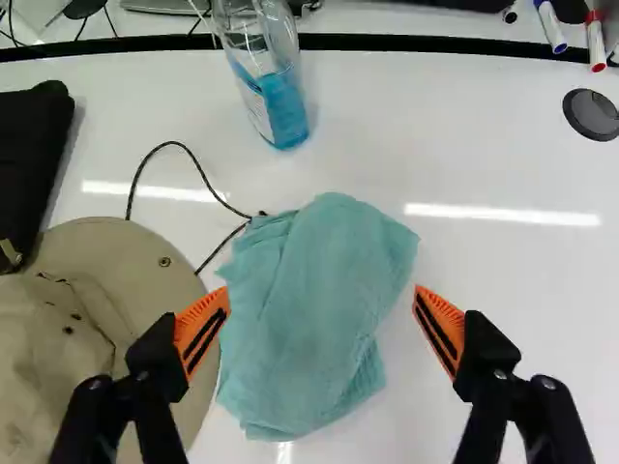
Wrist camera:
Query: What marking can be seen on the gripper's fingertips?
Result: Black stripes
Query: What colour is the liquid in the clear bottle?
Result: The liquid is blue.
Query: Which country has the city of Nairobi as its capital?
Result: Nairobi is the capital of Kenya.
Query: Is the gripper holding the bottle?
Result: No, the gripper isn't holding the bottle.
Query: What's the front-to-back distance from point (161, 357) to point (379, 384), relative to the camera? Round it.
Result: around 0.13 metres
